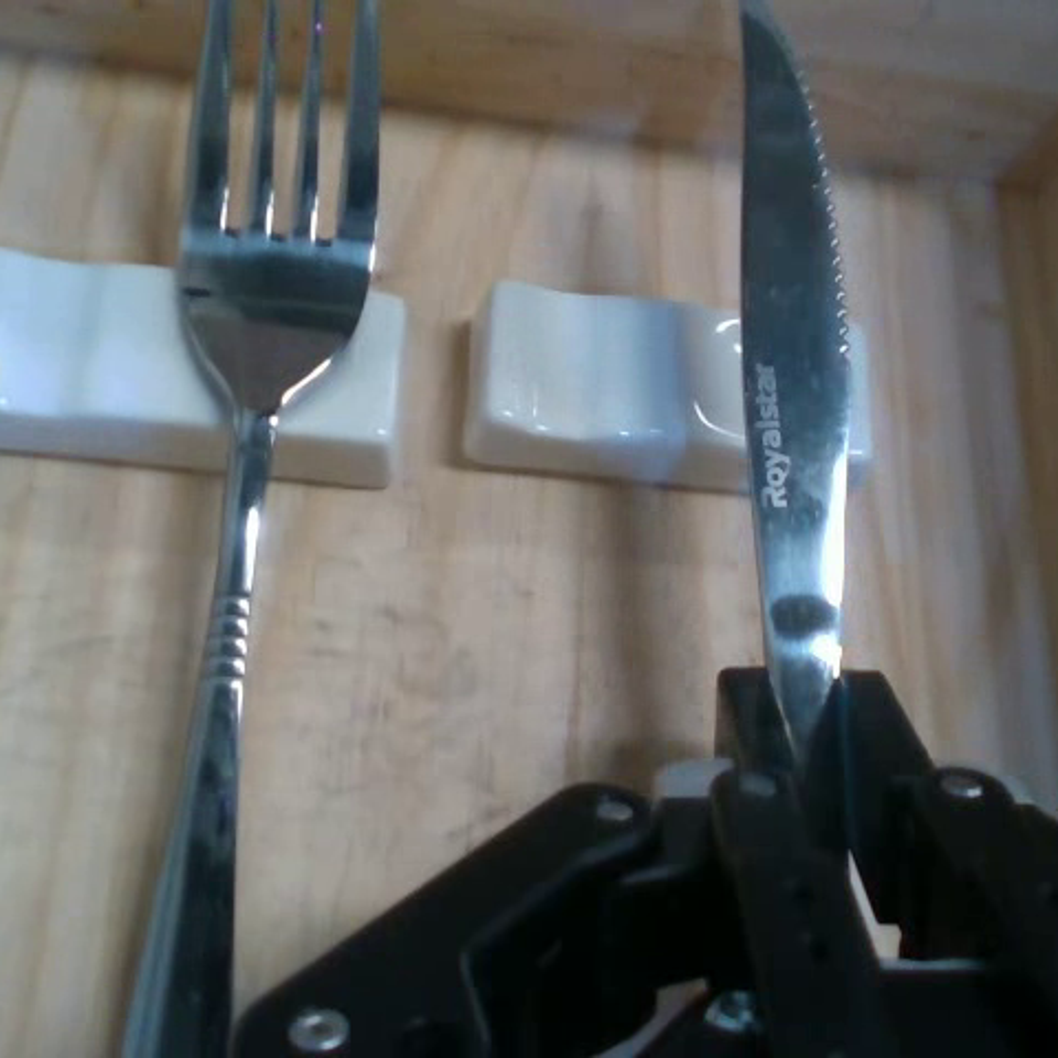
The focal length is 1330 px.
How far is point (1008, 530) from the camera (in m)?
0.26
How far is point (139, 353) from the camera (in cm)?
22.5
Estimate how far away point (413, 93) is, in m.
0.27
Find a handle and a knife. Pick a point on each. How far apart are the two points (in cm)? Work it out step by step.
Handle: pixel (181, 1001), depth: about 19.1 cm
Knife: pixel (794, 303), depth: about 18.7 cm
Offset across the image: about 13.2 cm
Depth offset = 19.1 - 18.7 = 0.4 cm
Total distance = sqrt(offset across the image^2 + depth offset^2) = sqrt(13.2^2 + 0.4^2) = 13.2 cm
